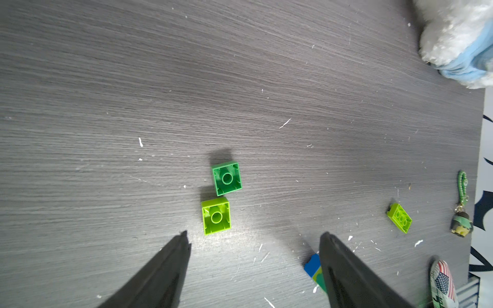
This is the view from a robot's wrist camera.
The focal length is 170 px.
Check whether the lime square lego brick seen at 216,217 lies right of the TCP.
no
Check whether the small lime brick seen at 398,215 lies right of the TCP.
yes
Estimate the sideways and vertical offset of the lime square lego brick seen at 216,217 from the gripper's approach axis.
left: 4.1 centimeters, down: 7.6 centimeters
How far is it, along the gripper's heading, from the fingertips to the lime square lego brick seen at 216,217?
8.8 centimeters
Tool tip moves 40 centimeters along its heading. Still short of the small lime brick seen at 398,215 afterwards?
no
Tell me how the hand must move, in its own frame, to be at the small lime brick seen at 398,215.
right: 30.1 centimeters, down: 18.6 centimeters, forward: 19.3 centimeters
